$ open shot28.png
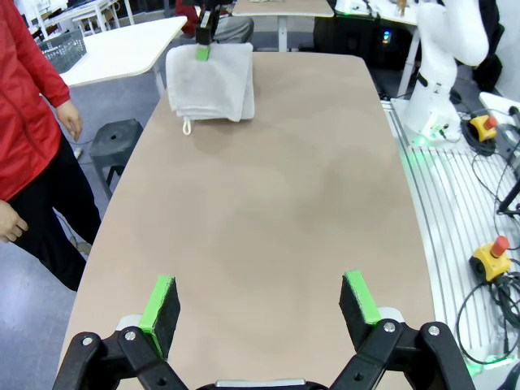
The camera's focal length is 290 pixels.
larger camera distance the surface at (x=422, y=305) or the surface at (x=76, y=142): The surface at (x=76, y=142)
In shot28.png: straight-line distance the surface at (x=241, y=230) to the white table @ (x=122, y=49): 106.6 cm
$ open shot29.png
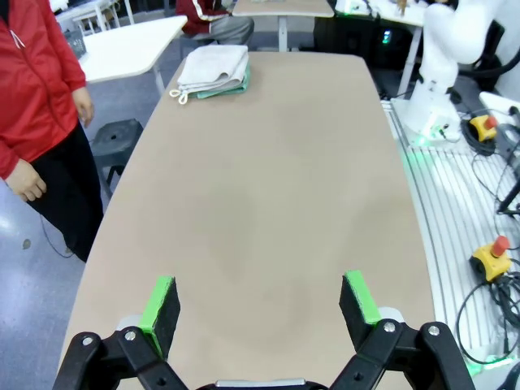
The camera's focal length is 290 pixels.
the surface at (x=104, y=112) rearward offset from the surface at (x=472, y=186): 159.7 cm
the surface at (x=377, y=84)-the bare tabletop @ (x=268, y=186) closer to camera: The bare tabletop @ (x=268, y=186)
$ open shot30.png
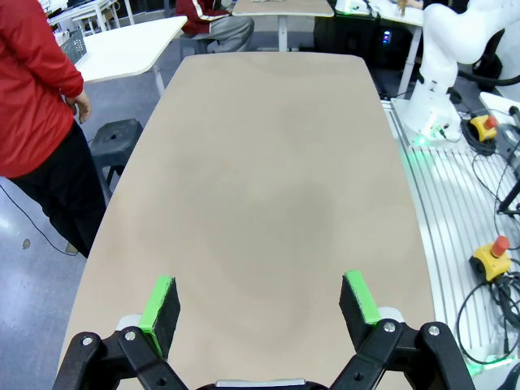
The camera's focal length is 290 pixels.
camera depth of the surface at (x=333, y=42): 172.0 cm
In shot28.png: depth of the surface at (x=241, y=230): 50.1 cm
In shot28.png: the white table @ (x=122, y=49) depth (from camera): 106.7 cm
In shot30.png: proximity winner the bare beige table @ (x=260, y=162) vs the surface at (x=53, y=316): The bare beige table @ (x=260, y=162)
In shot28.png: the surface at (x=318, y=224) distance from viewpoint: 50.1 cm
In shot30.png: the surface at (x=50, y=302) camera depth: 129.5 cm
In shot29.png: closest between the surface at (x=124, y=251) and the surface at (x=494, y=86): The surface at (x=124, y=251)
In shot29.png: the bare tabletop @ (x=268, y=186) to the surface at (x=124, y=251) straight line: 29.2 cm
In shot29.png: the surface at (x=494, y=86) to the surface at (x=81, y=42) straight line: 374.0 cm
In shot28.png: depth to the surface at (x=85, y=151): 201.0 cm
